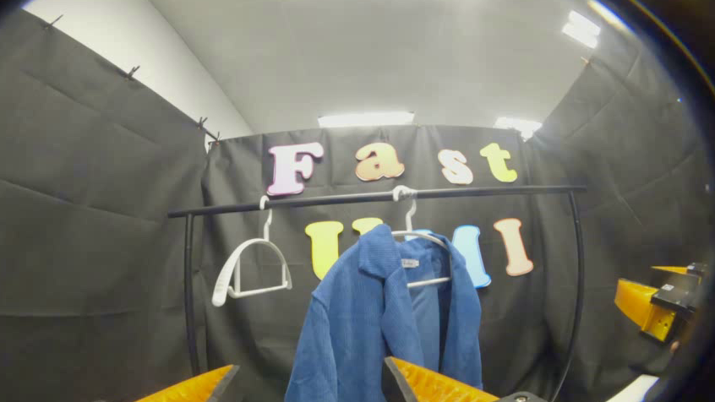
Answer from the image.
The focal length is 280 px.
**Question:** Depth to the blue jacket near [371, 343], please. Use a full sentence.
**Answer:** In this image, the depth of the blue jacket near [371, 343] is roughly 0.33 metres.

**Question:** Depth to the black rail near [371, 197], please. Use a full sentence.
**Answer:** In this image, the depth of the black rail near [371, 197] is roughly 0.50 metres.

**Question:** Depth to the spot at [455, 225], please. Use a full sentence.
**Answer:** In this image, the depth of the spot at [455, 225] is roughly 1.09 metres.

